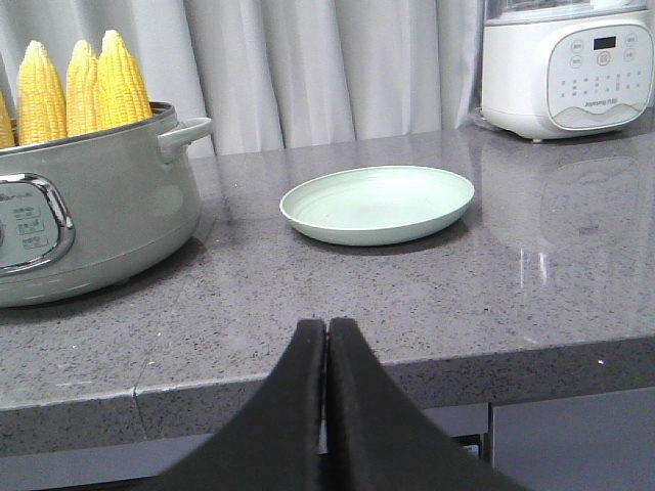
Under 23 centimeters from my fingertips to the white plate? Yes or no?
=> no
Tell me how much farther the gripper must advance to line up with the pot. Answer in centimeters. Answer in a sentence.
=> For the fingertips to be even with the pot, the arm must advance 28 centimeters.
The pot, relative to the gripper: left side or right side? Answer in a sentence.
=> Relative to my fingers, the pot is on my left.
